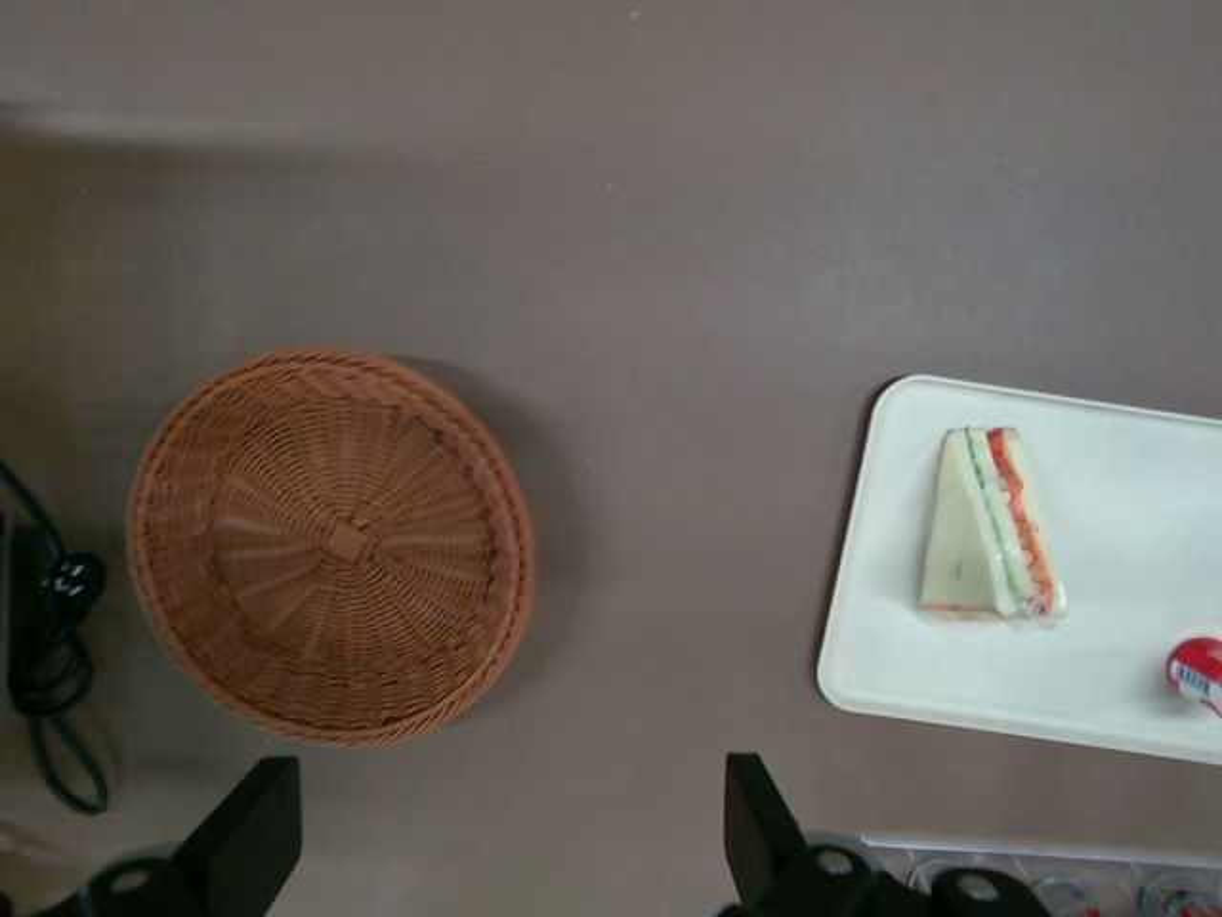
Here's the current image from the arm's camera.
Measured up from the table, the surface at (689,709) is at 0.0 cm.
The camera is 54.7 cm above the table.
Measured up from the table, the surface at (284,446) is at 1.6 cm.
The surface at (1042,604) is 10.8 cm above the table.
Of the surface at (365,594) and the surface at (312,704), the surface at (312,704) is higher.
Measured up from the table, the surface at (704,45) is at 0.0 cm.
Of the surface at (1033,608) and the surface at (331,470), the surface at (331,470) is lower.
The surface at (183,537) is 2.9 cm above the table.
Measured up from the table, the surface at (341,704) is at 3.5 cm.
